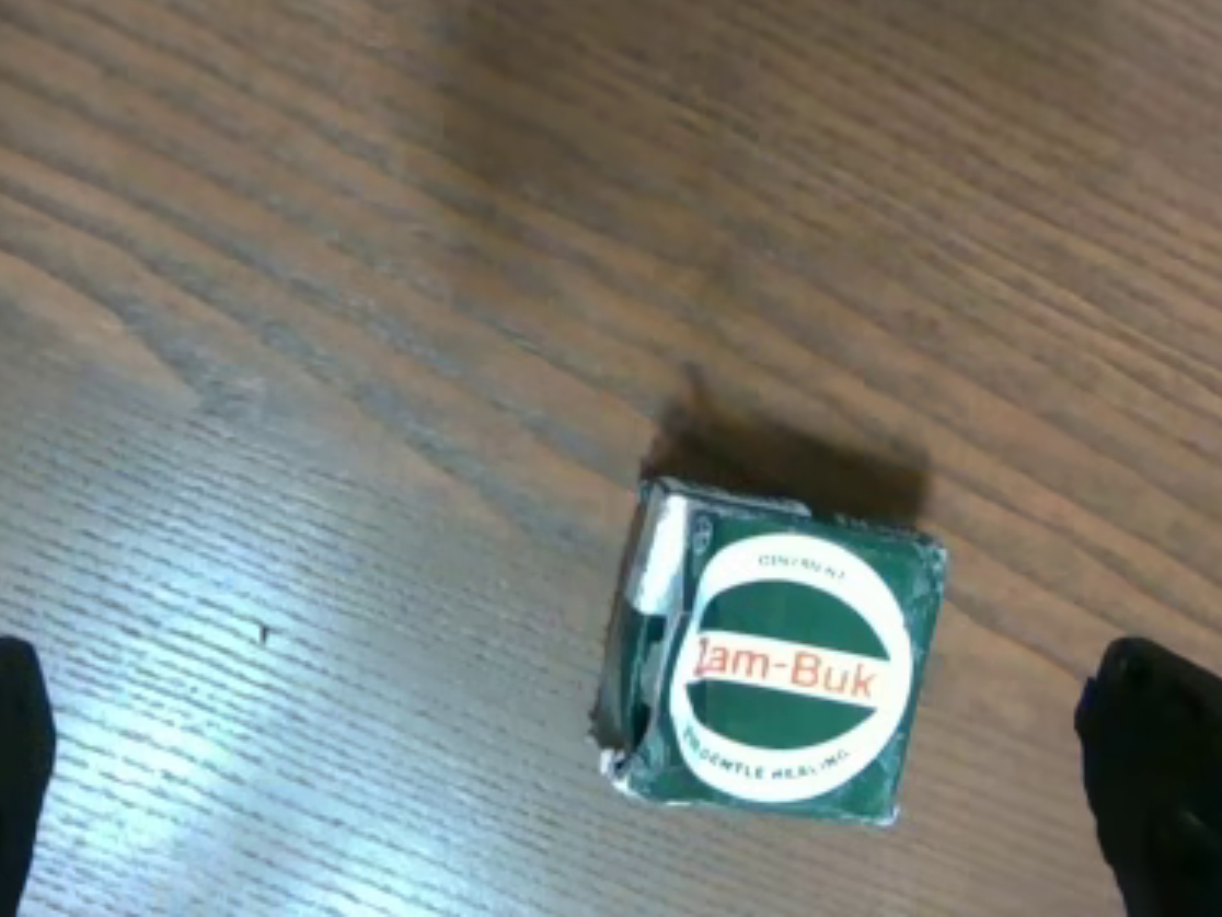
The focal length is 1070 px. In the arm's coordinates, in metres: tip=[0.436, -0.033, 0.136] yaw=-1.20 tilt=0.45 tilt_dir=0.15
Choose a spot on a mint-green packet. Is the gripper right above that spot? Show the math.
Mint-green packet: at (780, 603)
Spot straight below the gripper: (483, 464)
Error right in the image ≈ 0.059 m
Error up in the image ≈ -0.024 m
Image right, in the arm's axes = (cos(yaw), sin(yaw)) = (cos(-1.20), sin(-1.20)) = (0.362, -0.932)
Image up, in the arm's axes = (-sin(yaw), cos(yaw)) = (0.932, 0.362)
Move = error right × image right + error up × image up = 0.059 × (0.362, -0.932) + (-0.024) × (0.932, 0.362) = (-0.001, -0.064) m
Goal = tip + move = (0.436, -0.033) + (-0.001, -0.064) = (0.435, -0.097) m
Distance to move = √((-0.001)² + (-0.064)²) = 0.064 m
Lined up (within 0.02 m)? 0.064 ≥ 0.02, so no
